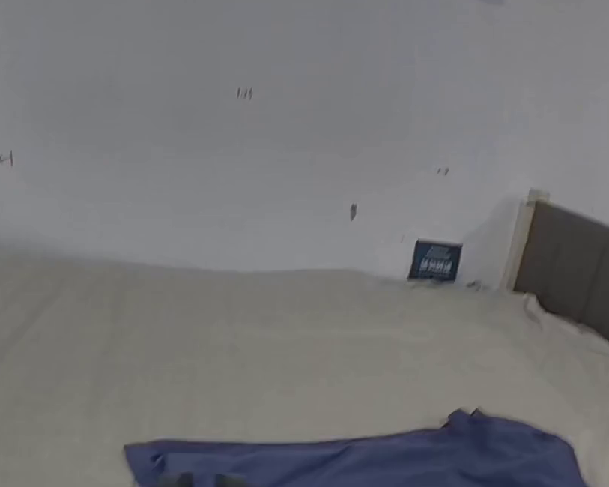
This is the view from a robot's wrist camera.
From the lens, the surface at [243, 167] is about 44.0 inches away.
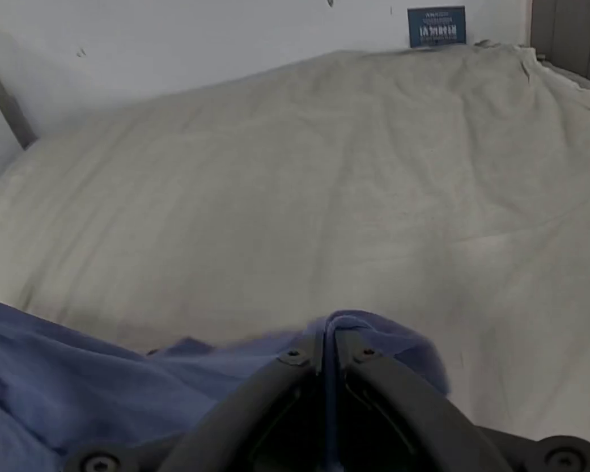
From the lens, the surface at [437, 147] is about 16.7 inches away.
